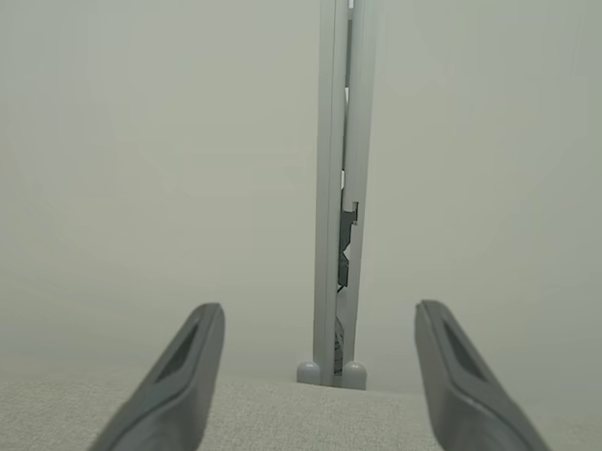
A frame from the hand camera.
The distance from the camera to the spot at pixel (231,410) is 402 mm.
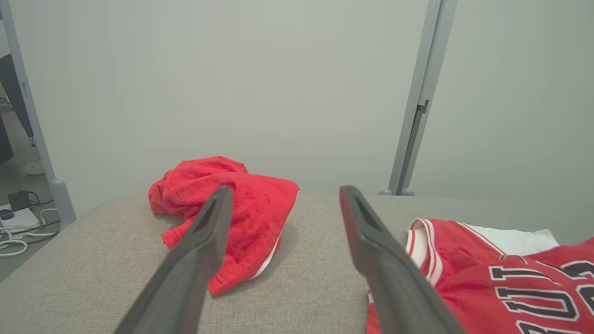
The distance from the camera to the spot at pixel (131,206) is 422 mm.
